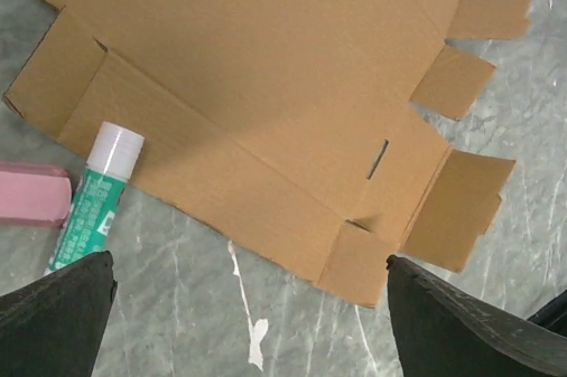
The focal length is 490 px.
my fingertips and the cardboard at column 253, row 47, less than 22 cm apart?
yes
